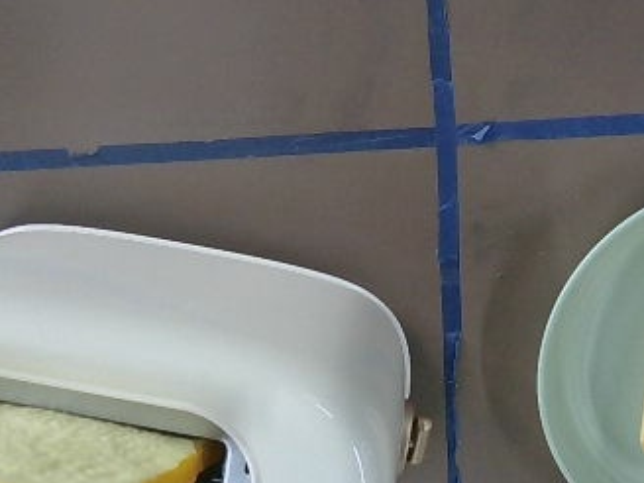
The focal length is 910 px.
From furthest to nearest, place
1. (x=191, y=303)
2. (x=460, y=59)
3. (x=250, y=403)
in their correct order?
(x=460, y=59)
(x=191, y=303)
(x=250, y=403)

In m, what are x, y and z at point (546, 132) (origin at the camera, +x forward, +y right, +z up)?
(0.445, 0.111, 0.054)

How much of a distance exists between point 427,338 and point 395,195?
3.05 inches

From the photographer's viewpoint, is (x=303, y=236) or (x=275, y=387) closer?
(x=275, y=387)

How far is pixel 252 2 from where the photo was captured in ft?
1.476

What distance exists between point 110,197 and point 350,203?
0.123m

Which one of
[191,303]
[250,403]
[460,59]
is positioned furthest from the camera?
[460,59]

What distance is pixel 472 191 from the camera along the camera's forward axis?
45.5cm

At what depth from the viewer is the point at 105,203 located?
47.9 cm

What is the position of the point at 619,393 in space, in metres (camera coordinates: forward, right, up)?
(0.462, 0.156, -0.080)

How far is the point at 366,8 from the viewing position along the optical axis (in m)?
0.444

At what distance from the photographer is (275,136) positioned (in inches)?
18.16

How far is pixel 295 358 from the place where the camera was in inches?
13.27

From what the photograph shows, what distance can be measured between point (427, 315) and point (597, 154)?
0.390ft

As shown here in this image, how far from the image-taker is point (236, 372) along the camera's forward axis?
0.323 meters

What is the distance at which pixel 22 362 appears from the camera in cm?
32.4

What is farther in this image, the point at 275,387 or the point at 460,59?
the point at 460,59

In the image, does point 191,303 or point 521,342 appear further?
point 521,342

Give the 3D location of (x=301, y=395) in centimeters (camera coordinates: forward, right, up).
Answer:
(32.2, -0.7, -5.5)

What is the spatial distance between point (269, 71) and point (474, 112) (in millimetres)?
102

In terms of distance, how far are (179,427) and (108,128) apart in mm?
198

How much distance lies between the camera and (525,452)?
1.565 ft

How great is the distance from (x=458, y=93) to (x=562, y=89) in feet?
0.167
